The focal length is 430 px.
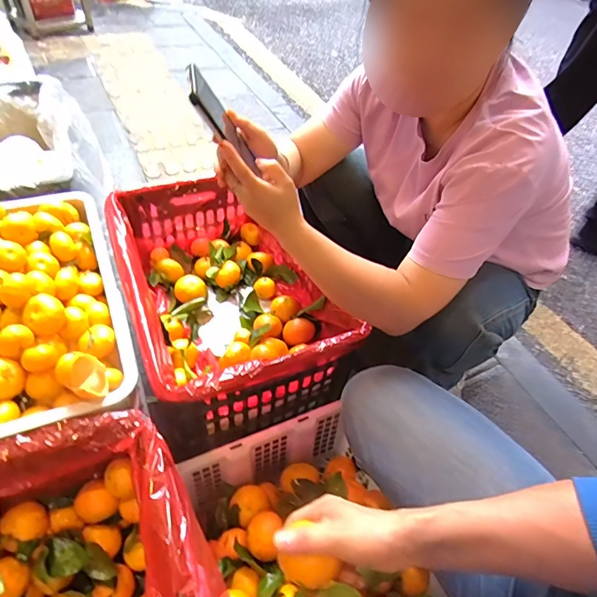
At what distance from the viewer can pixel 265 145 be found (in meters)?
0.562

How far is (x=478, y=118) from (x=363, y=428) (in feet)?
1.382

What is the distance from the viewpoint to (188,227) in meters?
0.940

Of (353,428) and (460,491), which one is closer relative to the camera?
(460,491)

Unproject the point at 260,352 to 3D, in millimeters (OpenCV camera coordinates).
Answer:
(-62, 89, 710)

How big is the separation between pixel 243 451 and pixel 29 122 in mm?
990

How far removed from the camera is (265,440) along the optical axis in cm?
66.7

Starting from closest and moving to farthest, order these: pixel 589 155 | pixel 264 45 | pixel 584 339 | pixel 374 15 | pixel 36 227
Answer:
1. pixel 374 15
2. pixel 36 227
3. pixel 584 339
4. pixel 589 155
5. pixel 264 45

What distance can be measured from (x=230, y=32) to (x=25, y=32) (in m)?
1.033

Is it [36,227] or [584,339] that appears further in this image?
[584,339]

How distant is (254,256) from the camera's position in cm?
89.2

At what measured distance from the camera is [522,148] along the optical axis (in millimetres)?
505

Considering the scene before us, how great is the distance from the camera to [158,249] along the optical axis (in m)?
0.919

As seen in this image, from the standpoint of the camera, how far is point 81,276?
0.704m

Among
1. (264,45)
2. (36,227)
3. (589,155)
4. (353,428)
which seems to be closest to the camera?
(353,428)

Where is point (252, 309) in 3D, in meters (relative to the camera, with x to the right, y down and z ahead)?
(-0.090, 0.022, 0.842)

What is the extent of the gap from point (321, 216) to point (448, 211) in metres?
0.369

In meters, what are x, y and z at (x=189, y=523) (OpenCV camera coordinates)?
(-0.123, 0.254, 0.484)

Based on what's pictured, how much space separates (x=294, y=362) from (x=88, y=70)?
1670 millimetres

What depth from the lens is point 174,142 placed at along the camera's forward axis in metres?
1.423

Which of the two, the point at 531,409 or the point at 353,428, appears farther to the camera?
the point at 531,409

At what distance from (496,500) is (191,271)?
713 millimetres

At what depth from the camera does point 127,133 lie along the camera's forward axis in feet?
4.711
